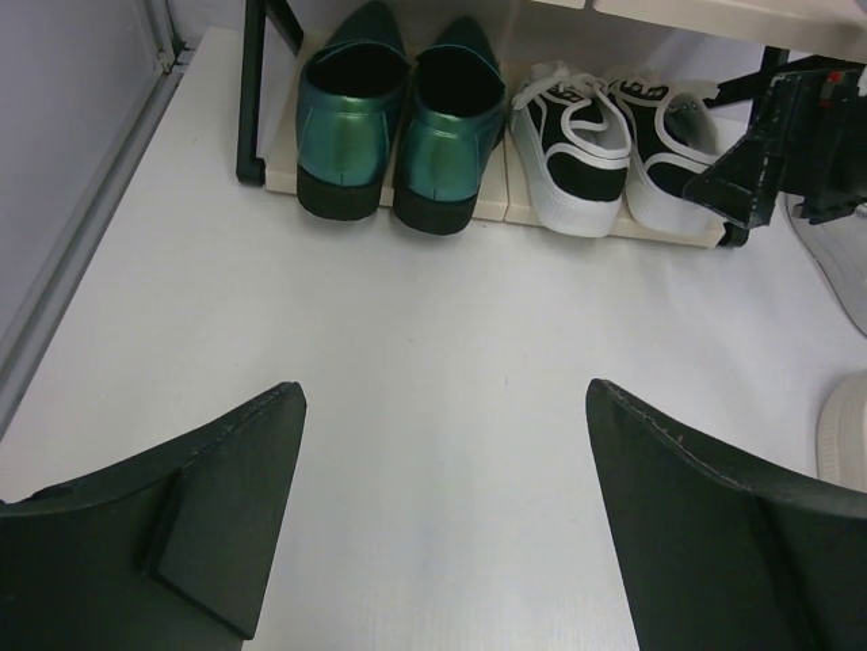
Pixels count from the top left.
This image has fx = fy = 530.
how far away is the green shoe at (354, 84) from the gripper's fingertips in x, y and z? use cm and camera axes x right, y down, z forward, measuring from the fingertips. -> [-7.2, -21.9, 28.7]
Compute the offset of the black-and-white sneaker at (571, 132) from the fingertips (where they meet when closed) in the camera frame, x right, y down, z forward, in cm. -> [11.0, -18.4, 30.0]
